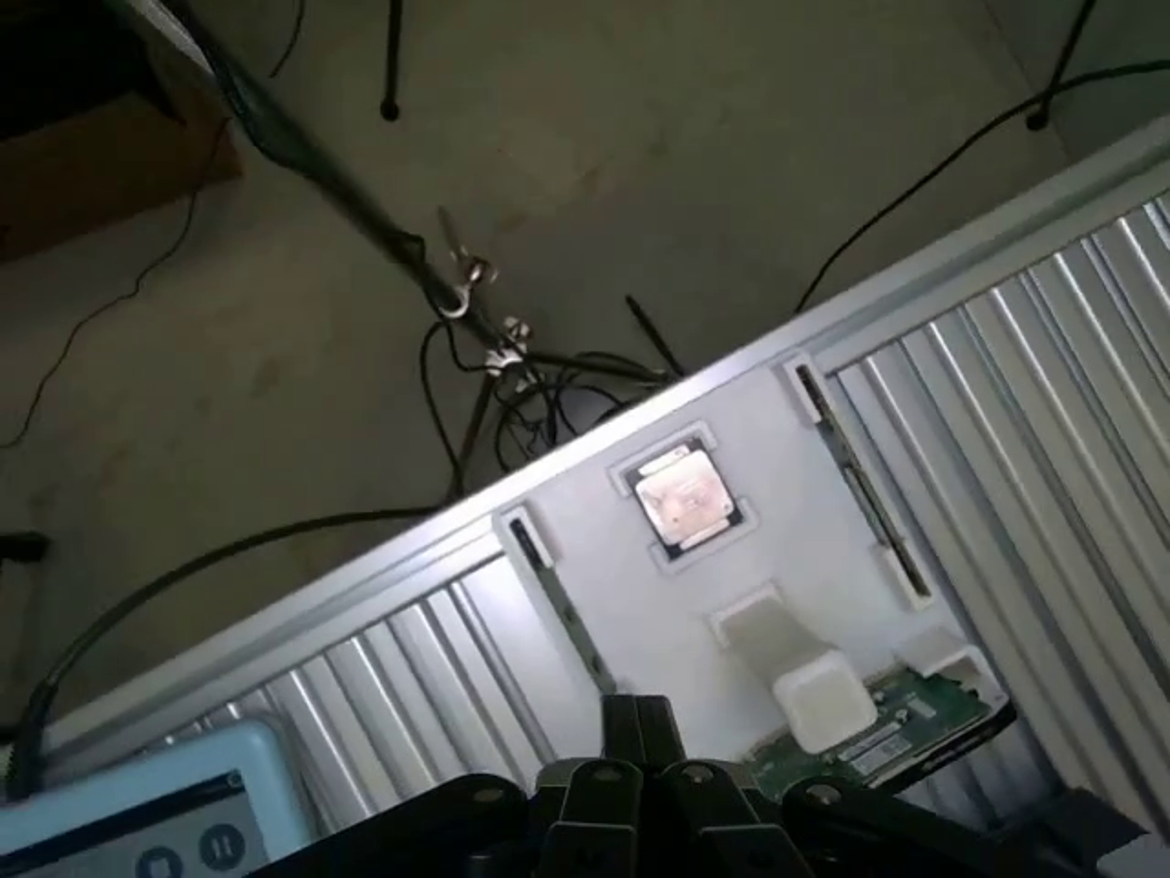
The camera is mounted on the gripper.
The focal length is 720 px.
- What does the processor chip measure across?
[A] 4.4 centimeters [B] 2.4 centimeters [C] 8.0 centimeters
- [A]
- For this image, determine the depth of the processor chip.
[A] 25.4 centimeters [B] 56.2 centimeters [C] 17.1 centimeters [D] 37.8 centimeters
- [D]
